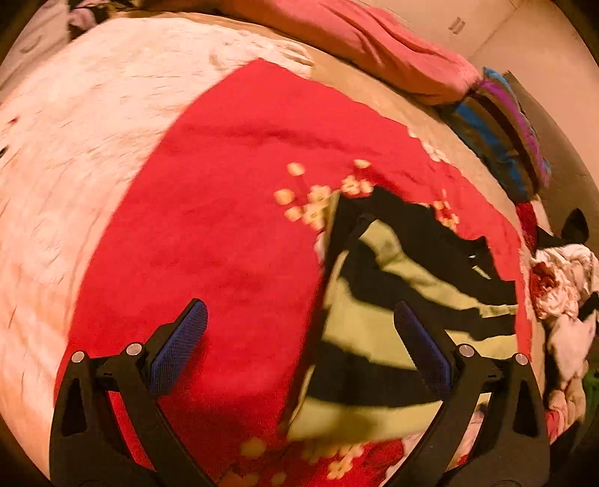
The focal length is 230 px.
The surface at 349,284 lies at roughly 157 millimetres from the camera.
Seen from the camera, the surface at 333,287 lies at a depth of 151 millimetres.
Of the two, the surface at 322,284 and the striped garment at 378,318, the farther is the surface at 322,284.
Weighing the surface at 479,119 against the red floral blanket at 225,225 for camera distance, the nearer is the red floral blanket at 225,225.
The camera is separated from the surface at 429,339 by 73 millimetres.
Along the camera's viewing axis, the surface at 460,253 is 266 millimetres out.
